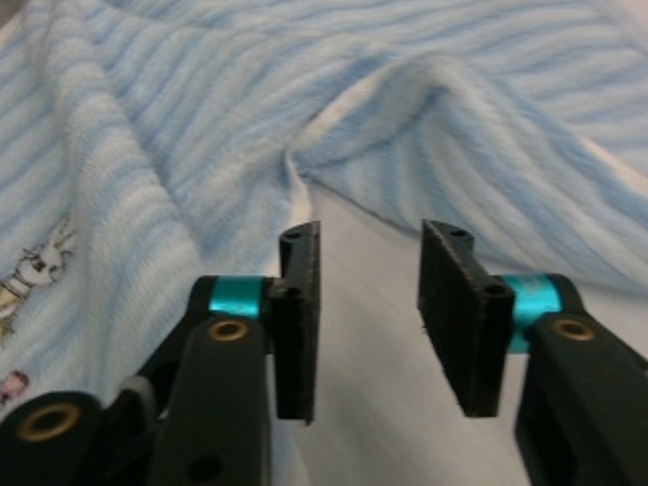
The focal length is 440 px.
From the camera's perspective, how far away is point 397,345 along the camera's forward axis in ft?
0.427

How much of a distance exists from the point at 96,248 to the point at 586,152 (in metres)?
0.153

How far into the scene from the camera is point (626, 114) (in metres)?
0.176

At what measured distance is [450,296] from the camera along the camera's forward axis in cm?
8.4

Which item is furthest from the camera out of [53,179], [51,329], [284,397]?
[53,179]

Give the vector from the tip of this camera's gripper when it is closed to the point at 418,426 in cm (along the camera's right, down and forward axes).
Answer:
(1.6, 4.3, 0.5)

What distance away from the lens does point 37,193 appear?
0.573 feet

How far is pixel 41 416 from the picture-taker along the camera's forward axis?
5.4cm

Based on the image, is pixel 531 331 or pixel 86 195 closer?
pixel 531 331

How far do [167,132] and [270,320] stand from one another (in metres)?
0.141

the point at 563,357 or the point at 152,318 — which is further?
the point at 152,318

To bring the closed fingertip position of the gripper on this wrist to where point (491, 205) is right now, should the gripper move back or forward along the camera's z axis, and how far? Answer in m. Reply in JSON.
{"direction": "forward", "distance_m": 0.025}

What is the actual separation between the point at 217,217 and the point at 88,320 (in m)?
0.055

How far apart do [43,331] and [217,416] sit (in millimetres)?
118

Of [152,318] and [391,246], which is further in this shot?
[391,246]

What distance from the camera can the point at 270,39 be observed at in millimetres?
212

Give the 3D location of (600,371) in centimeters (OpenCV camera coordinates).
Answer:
(3.7, 1.7, 5.8)

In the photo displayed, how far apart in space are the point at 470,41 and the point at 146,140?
15.8 cm

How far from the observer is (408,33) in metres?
0.218

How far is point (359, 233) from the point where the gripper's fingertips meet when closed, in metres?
0.048

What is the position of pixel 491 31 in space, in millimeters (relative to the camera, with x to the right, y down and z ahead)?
(82, -104, 214)

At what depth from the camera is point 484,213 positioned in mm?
139

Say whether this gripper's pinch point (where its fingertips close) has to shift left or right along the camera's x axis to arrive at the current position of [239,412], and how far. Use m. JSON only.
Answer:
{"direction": "left", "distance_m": 0.019}

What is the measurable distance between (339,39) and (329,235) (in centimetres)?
10.4

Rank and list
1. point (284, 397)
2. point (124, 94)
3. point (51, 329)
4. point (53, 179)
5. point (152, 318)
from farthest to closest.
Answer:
1. point (124, 94)
2. point (53, 179)
3. point (51, 329)
4. point (152, 318)
5. point (284, 397)

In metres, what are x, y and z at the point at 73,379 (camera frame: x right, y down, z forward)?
(-0.068, 0.037, 0.119)

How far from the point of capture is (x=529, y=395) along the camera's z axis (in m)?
0.067
